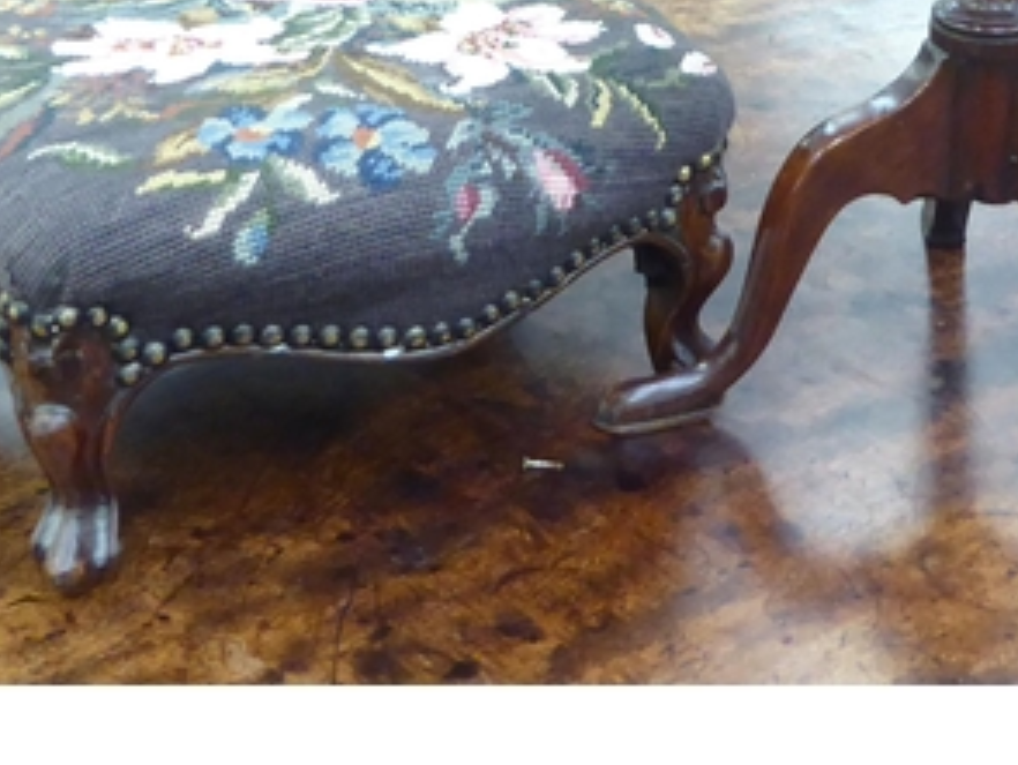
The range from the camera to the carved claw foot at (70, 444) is 1.13 metres.
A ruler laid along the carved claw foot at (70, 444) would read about 0.11 metres.
